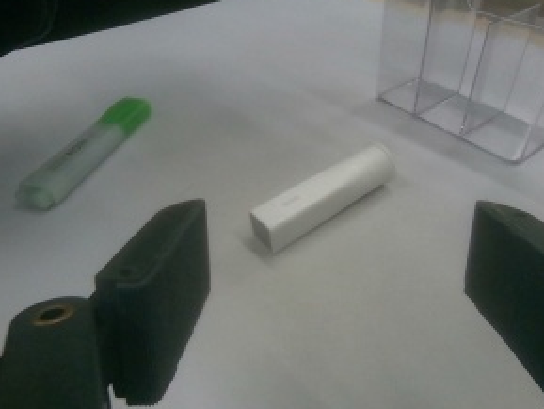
[request] Based on this photo, what's the distance between the spot at (217, 72) and the spot at (93, 212)? In cm, please. Answer in JSON.
[reply] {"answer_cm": 19.3}
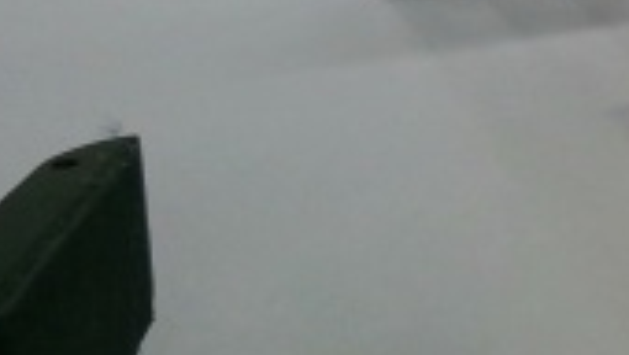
[request] Based on this photo, what's the distance between the spot at (360, 35) and the spot at (179, 42)? In cm, please. Answer in JSON.
[reply] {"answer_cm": 5.9}
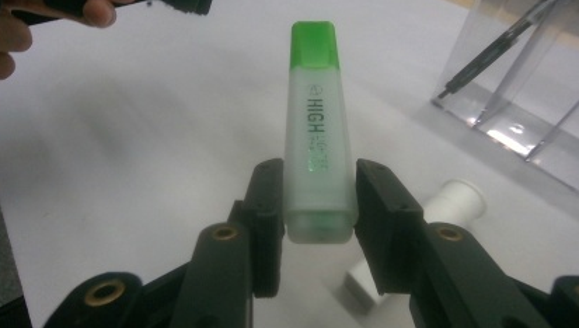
[request] Based on this photo, what's the distance between the spot at (90, 139) and the spot at (571, 59)? In cm, please. Answer in JSON.
[reply] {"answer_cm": 30.7}
